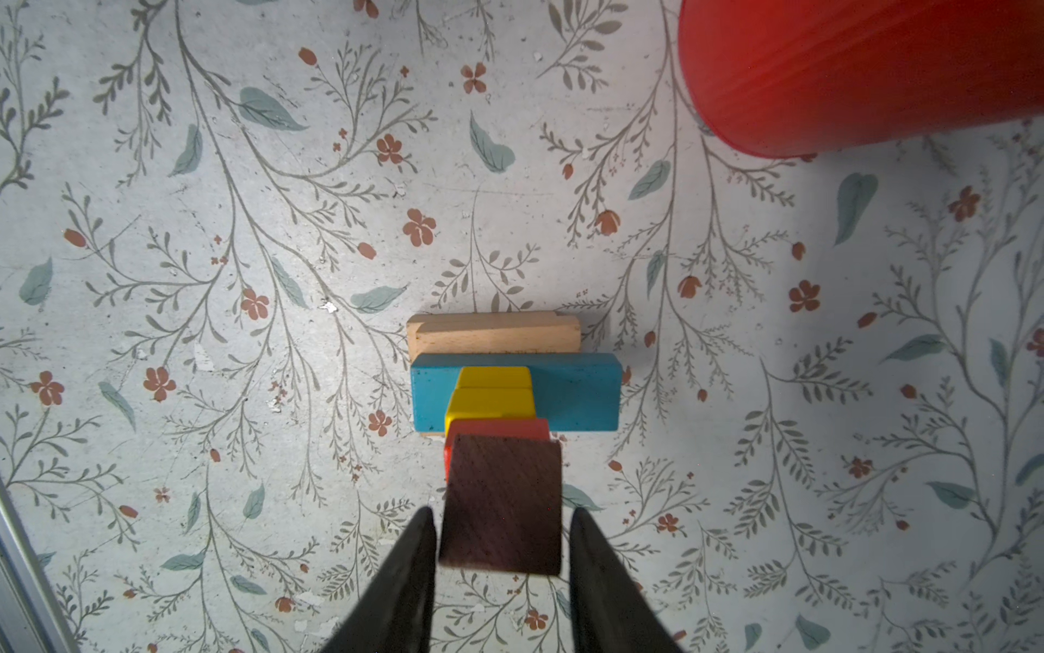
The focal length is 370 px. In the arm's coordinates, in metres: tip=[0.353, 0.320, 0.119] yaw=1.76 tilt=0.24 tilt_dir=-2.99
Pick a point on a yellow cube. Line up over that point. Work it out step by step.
Yellow cube: pixel (473, 402)
Going straight down, the gripper lands at: (498, 530)
Error right in the picture ≈ -0.008 m
Error up in the picture ≈ 0.018 m
Picture right, in the arm's axes = (cos(yaw), sin(yaw)) = (cos(1.76), sin(1.76)) = (-0.188, 0.982)
Picture up, in the arm's axes = (-sin(yaw), cos(yaw)) = (-0.982, -0.188)
Move = error right * picture right + error up * picture up = -0.008 * (-0.188, 0.982) + 0.018 * (-0.982, -0.188) = (-0.016, -0.011) m
New position = tip + move = (0.353, 0.320) + (-0.016, -0.011) = (0.337, 0.309) m
Distance to move = sqrt((-0.016)^2 + (-0.011)^2) = 0.019 m
Lined up already (within 0.02 m)? 0.019 < 0.02, so yes
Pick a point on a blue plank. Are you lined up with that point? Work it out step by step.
Blue plank: pixel (574, 379)
Going straight down, the gripper lands at: (498, 530)
Error right in the picture ≈ 0.032 m
Error up in the picture ≈ 0.012 m
Picture right, in the arm's axes = (cos(yaw), sin(yaw)) = (cos(1.76), sin(1.76)) = (-0.188, 0.982)
Picture up, in the arm's axes = (-sin(yaw), cos(yaw)) = (-0.982, -0.188)
Move = error right * picture right + error up * picture up = 0.032 * (-0.188, 0.982) + 0.012 * (-0.982, -0.188) = (-0.018, 0.029) m
New position = tip + move = (0.353, 0.320) + (-0.018, 0.029) = (0.335, 0.349) m
Distance to move = sqrt((-0.018)^2 + 0.029^2) = 0.034 m
Lined up (within 0.02 m)? 0.034 >= 0.02, so no
